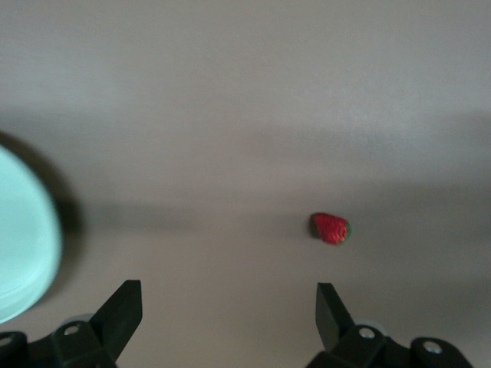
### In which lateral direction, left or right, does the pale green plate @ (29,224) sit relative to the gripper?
Left

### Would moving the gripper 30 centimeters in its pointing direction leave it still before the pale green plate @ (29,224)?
No

